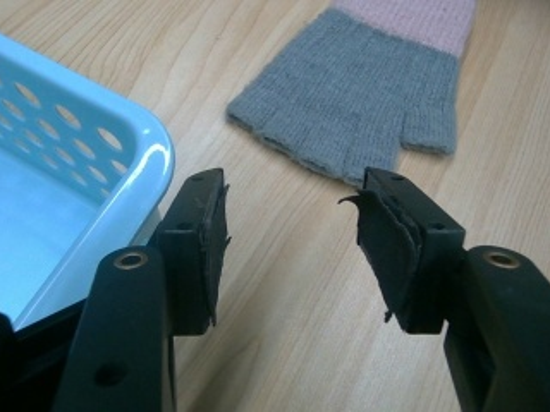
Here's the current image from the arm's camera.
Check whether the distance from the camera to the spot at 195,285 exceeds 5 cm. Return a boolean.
true
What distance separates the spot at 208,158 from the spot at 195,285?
11.5 cm
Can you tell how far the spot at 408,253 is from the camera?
8.0 cm
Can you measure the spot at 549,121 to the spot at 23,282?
28.7 cm
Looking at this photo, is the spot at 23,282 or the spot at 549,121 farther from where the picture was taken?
the spot at 549,121
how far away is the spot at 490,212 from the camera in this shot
19.0 cm
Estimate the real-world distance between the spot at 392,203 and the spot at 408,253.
1.4 cm
